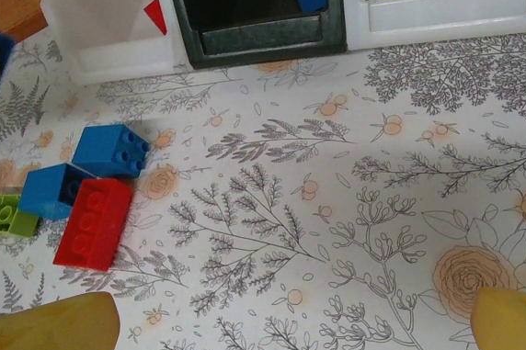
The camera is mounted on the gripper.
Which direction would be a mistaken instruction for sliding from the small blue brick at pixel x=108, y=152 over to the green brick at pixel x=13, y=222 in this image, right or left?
right

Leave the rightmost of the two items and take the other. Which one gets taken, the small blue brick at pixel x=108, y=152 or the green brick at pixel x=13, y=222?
the green brick

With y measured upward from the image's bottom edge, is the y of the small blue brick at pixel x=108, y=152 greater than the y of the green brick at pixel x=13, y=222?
yes

